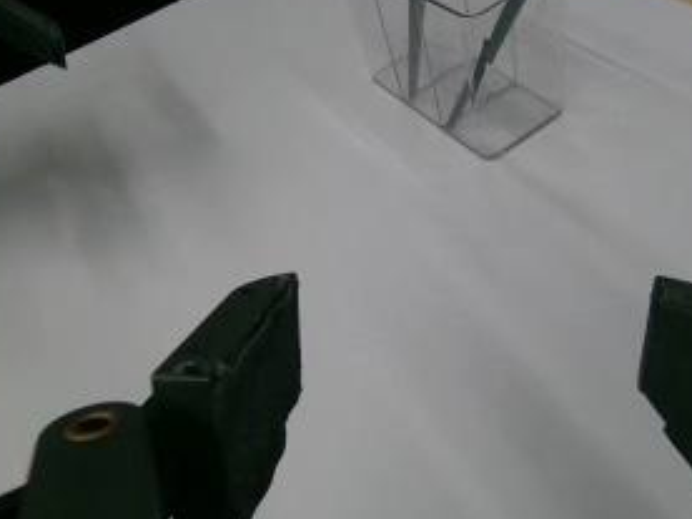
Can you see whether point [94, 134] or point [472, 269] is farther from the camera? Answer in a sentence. Checking point [94, 134] against point [472, 269], the farther from the camera turns out to be point [94, 134].
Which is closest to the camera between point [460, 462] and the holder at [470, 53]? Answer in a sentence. When point [460, 462] and the holder at [470, 53] are compared by distance to the camera, the closer is point [460, 462].
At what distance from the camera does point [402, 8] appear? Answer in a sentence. The scene depth at point [402, 8] is 0.281m.
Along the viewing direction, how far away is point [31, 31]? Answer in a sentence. The scene depth at point [31, 31] is 0.314m.
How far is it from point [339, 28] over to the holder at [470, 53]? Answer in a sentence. The segment joining point [339, 28] and the holder at [470, 53] has a length of 0.215m.
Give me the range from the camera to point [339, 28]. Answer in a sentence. Seen from the camera, point [339, 28] lies at a depth of 0.436m.
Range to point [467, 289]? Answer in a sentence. Point [467, 289] sits 0.254m from the camera.
